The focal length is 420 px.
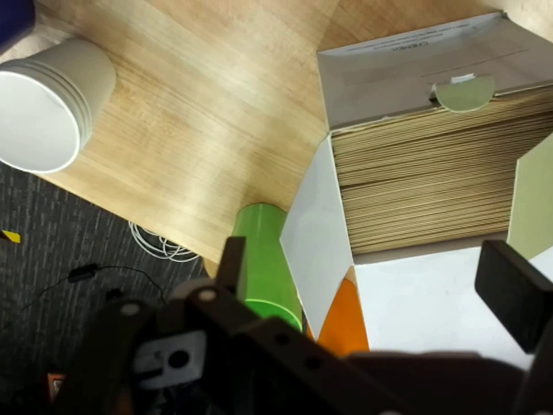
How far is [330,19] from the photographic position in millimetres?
357

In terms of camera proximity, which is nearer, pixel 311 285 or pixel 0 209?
pixel 311 285

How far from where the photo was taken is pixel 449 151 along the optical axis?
0.262 m

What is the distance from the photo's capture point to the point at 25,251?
183.5 cm

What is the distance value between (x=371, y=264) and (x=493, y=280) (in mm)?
166

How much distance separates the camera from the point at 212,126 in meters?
0.420

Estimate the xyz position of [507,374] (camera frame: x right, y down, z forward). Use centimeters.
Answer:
(4.9, 3.5, 8.8)

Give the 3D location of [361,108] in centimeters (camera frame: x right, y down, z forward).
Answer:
(5.3, -6.2, 26.3)

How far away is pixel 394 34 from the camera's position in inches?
14.23

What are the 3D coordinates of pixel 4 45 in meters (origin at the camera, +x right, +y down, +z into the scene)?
(-0.210, -0.125, 0.332)

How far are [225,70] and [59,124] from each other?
0.151 meters

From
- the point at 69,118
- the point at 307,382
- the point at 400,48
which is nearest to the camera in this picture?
the point at 307,382

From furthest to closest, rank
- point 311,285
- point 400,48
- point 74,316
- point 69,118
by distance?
1. point 74,316
2. point 400,48
3. point 69,118
4. point 311,285

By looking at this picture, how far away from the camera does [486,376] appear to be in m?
0.088

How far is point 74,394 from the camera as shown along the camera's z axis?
0.081m

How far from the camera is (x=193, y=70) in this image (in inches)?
15.23

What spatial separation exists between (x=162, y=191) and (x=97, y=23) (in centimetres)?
17.7

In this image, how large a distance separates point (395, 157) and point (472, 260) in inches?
4.05

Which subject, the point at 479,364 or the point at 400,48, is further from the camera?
the point at 400,48

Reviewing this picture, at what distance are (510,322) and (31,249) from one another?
204.0cm

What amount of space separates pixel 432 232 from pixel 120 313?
0.818ft

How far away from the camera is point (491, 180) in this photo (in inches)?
10.76

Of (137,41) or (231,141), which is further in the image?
(231,141)
